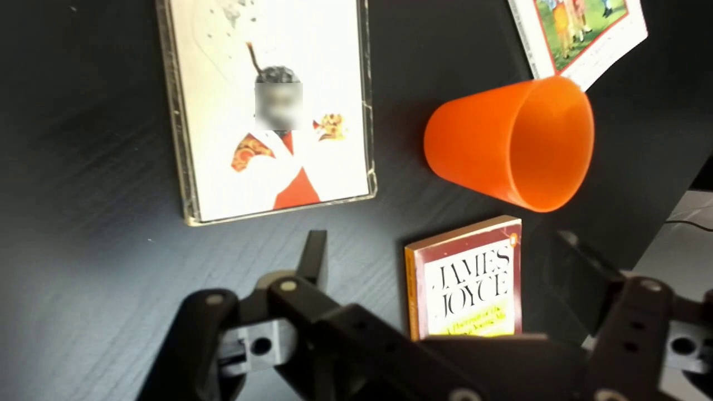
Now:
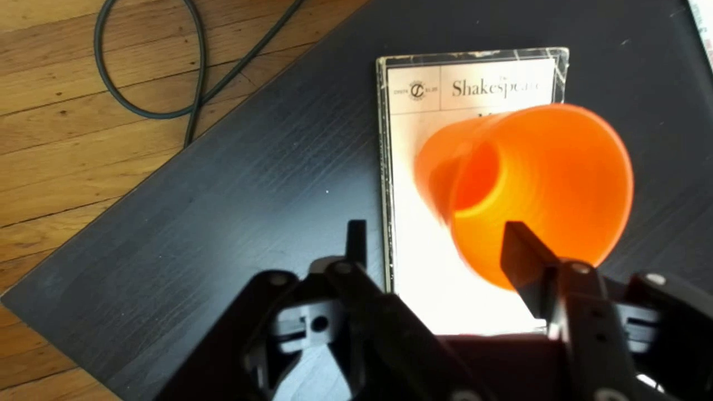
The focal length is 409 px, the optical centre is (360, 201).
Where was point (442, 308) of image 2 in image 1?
[260, 185]
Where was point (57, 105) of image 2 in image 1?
out of view
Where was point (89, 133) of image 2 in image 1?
out of view
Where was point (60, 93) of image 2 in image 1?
out of view
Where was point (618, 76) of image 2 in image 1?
out of view
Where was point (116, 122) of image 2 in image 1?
out of view
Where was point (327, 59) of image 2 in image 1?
out of view
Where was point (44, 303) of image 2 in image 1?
out of view
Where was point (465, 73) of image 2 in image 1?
out of view
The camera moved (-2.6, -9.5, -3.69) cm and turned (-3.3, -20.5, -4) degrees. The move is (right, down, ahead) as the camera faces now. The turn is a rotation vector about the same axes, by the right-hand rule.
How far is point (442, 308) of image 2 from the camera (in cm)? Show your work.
Match in image 1: (260, 185)
Lens distortion: small
Corrected for the turn = (260, 185) rotated by (3.3, 20.5, 4) degrees = (410, 160)
Disparity in y = 160 - 308 = -148 px
Pixels from centre = 160 - 201 = -41 px
Depth = (focal length * move down - pixels from centre * move ahead) / disparity = (409 * (-9.5) - (-41) * (-3.69)) / (-148) = (-3885.5 - 151.29) / (-148) = -4036.79 / (-148) = 27.3 cm
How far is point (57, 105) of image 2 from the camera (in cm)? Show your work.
Match in image 1: out of view, so can't triangulate
Depth by eye: about 72.8 cm
